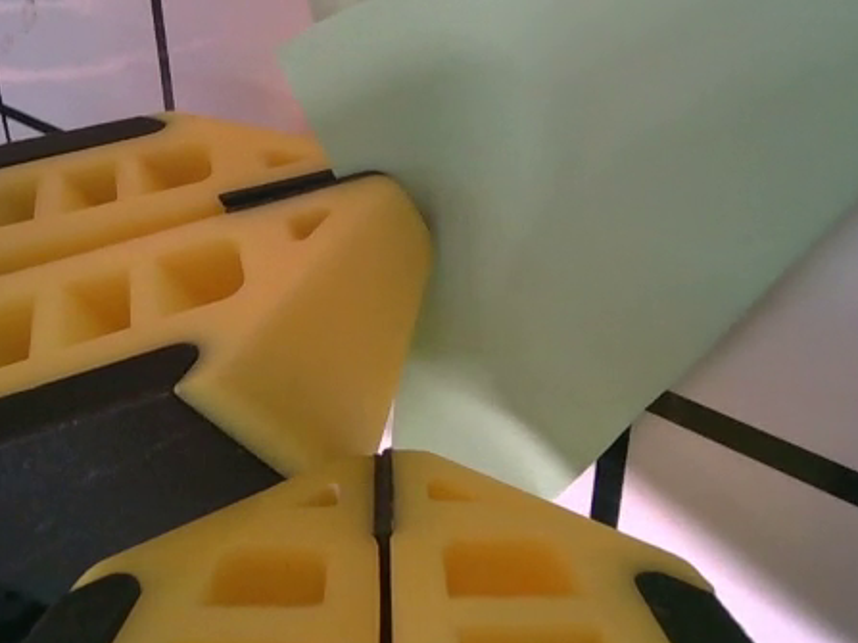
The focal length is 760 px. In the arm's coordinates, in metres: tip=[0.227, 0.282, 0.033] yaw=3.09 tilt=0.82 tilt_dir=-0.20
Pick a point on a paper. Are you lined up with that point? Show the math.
Paper: pixel (657, 131)
Spot straight below the gripper: (501, 416)
Gap right in the picture ≈ 0.019 m
Gap up in the picture ≈ 0.044 m
Picture right, in the arm's axes = (cos(yaw), sin(yaw)) = (cos(3.09), sin(3.09)) = (-0.999, 0.052)
Picture up, in the arm's axes = (-sin(yaw), cos(yaw)) = (-0.052, -0.999)
Move = gap right × picture right + gap up × picture up = 0.019 × (-0.999, 0.052) + 0.044 × (-0.052, -0.999) = (-0.021, -0.043) m
Target = tip + move = (0.227, 0.282) + (-0.021, -0.043) = (0.206, 0.239) m
Length of the move = √((-0.021)² + (-0.043)²) = 0.048 m
Lined up (within 0.02 m)? 0.048 ≥ 0.02, so no
